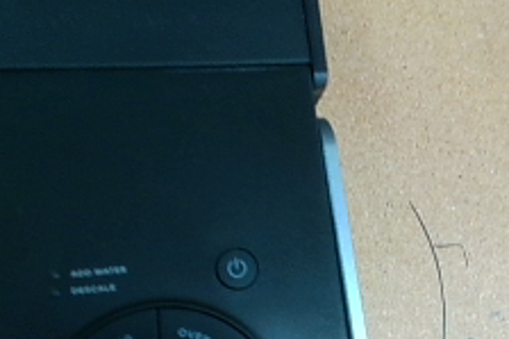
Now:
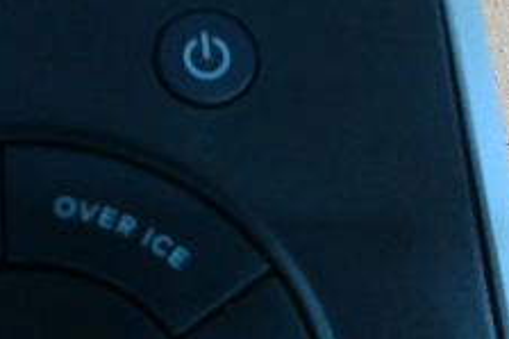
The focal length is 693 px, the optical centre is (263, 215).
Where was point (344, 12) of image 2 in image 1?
[293, 247]
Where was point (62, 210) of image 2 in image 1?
[181, 334]
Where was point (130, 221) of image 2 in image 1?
[207, 338]
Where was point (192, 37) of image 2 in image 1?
[230, 259]
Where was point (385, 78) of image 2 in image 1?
[310, 275]
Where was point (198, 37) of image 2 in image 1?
[233, 259]
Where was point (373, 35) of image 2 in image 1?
[305, 256]
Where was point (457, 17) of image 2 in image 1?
[341, 247]
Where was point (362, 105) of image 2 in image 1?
[300, 287]
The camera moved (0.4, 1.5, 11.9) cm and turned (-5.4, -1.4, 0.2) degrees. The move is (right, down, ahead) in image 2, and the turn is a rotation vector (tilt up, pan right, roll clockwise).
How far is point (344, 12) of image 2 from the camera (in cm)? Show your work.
Same point in image 1: (293, 247)
Lens distortion: small
Without the rotation = (293, 247) rotated by (5.4, 1.4, -0.2) degrees = (310, 181)
Shift in y = 181 - 12 = 169 px
Pixels from centre = 181 - 215 = -34 px
Depth = (focal length * move down - pixels from centre * move ahead) / shift = (693 * 1.5 - (-34) * 11.9) / 169 = (1039.5 - (-404.6)) / 169 = 1444.1 / 169 = 8.5 cm
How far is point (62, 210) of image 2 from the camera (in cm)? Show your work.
Same point in image 1: (181, 334)
Lens distortion: small
Without the rotation = (181, 334) rotated by (5.4, 1.4, -0.2) degrees = (199, 268)
Shift in x = 199 - 62 = 137 px
Pixels from centre = 199 - 263 = -64 px
Depth = (focal length * move right - pixels from centre * move ahead) / shift = (693 * 0.4 - (-64) * 11.9) / 137 = (277.2 - (-761.6)) / 137 = 1038.8 / 137 = 7.6 cm
